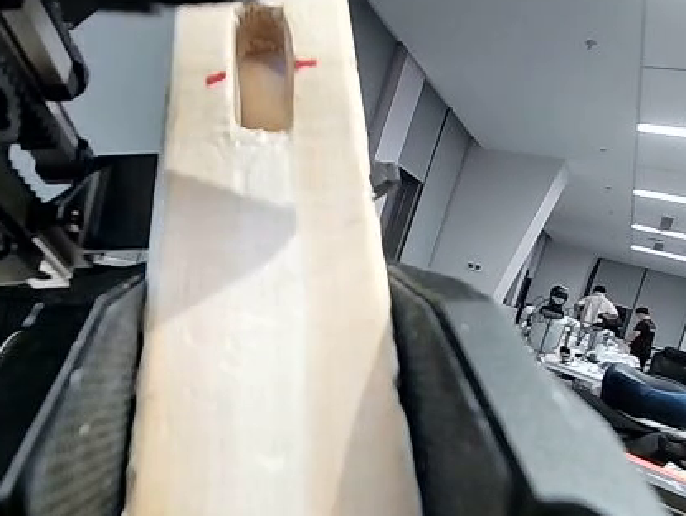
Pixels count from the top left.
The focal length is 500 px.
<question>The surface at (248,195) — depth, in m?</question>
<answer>0.090 m</answer>
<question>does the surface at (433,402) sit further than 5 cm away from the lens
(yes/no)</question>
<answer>yes</answer>
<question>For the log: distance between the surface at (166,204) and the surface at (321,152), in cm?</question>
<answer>3.1 cm</answer>
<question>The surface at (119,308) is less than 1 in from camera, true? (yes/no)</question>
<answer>no</answer>
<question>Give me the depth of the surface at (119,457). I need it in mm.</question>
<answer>71 mm</answer>
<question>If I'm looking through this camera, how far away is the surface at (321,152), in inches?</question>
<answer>3.7 in</answer>
